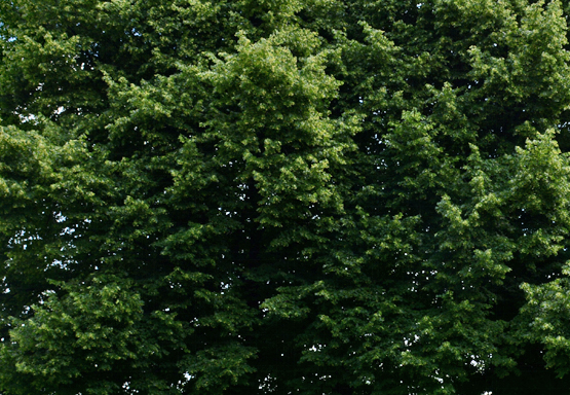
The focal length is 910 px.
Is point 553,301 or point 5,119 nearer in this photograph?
point 553,301

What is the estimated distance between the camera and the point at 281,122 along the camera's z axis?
51.9ft

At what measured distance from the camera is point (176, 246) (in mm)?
16428

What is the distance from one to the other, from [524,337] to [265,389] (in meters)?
5.63

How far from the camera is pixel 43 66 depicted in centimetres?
1765

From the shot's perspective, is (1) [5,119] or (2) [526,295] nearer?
(2) [526,295]

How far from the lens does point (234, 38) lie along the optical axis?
1790 cm

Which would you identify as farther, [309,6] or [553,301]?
[309,6]

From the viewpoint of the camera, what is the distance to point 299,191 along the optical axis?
15951 millimetres

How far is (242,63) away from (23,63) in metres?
4.75

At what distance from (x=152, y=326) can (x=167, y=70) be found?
5.16 m

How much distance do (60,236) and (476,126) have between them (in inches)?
318

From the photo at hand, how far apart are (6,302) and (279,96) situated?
6.75 meters

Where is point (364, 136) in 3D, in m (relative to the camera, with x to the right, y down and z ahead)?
(1.66, -1.28, 18.92)

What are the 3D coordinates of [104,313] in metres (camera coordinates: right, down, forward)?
(-2.93, 1.90, 15.23)

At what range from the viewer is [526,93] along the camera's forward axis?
663 inches

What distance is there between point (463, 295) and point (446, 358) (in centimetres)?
128

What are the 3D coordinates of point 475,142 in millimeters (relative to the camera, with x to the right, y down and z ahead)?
(3757, -1092, 17665)

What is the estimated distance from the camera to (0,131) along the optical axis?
1587 centimetres

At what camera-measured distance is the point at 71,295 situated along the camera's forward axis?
50.9ft

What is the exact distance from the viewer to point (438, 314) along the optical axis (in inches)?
627
